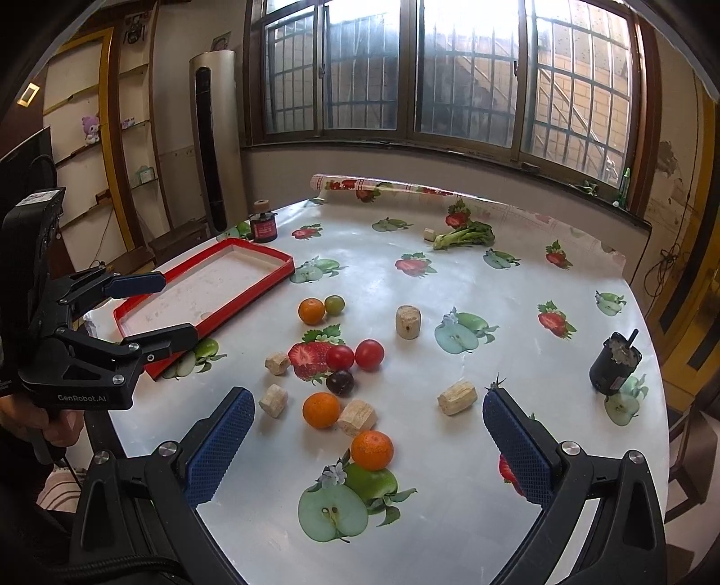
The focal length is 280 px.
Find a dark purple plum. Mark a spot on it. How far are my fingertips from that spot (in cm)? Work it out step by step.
Where the fingertips would meet: at (369, 386), depth ~ 12.9 cm
Dark purple plum: at (340, 383), depth ~ 27.1 cm
Forward = object depth - fingertip depth = 27.1 - 12.9 = 14.2 cm
Right of the fingertips ~ -2.8 cm
Down from the fingertips ~ 3.7 cm
Total distance = sqrt(forward**2 + right**2 + down**2) = sqrt(14.2**2 + (-2.8)**2 + 3.7**2) = 14.9 cm
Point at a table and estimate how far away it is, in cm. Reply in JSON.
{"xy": [450, 279], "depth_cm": 45.5}
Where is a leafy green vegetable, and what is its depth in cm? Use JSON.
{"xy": [466, 235], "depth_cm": 54.9}
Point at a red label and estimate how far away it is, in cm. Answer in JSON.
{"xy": [264, 226], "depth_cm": 54.8}
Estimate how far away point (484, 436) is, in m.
0.24
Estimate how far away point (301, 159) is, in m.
1.68
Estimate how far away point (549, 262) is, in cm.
52.6
